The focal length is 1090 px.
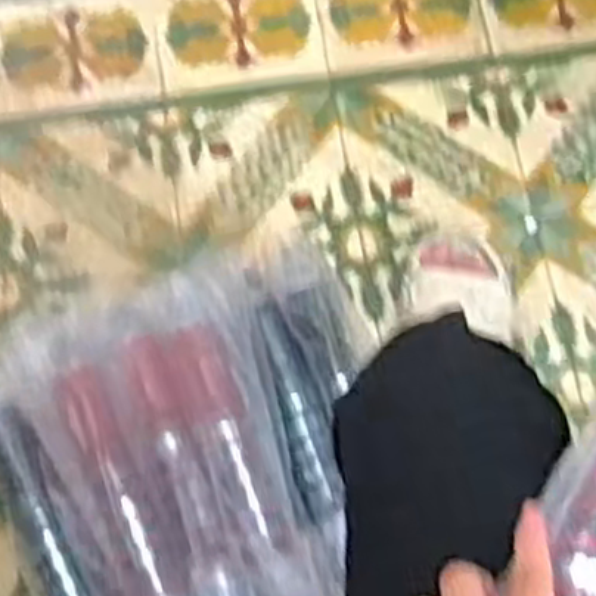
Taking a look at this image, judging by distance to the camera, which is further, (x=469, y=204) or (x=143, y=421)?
(x=469, y=204)

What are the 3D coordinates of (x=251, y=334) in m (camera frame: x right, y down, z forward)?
(-0.046, 0.036, 1.086)

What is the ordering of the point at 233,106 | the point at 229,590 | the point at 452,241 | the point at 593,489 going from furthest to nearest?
the point at 233,106
the point at 452,241
the point at 229,590
the point at 593,489

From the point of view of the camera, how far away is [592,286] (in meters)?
1.200

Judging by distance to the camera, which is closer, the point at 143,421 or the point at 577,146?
the point at 143,421

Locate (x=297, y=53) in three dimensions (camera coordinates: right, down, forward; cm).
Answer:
(-0.1, -29.6, 130.9)

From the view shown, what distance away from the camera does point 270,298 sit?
1.137 m

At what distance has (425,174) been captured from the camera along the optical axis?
1252 millimetres

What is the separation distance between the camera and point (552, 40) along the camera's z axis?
1.317 metres

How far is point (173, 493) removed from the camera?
1.024 m

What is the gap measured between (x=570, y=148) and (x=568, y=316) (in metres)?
0.208

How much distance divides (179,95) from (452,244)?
380mm

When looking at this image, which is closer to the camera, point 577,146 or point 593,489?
point 593,489

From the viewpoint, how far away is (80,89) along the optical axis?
1.279 metres

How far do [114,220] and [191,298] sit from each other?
19.8 centimetres

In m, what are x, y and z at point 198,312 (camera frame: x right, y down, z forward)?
(-0.097, 0.013, 1.061)

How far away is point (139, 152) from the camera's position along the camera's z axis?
125.1 cm

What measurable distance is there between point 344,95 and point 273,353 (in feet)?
1.152

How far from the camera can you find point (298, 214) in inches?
48.24

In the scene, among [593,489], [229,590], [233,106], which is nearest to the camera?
[593,489]

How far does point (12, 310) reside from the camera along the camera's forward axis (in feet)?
3.900

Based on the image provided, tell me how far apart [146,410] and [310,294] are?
0.206 m

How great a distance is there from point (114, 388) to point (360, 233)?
33.7 centimetres
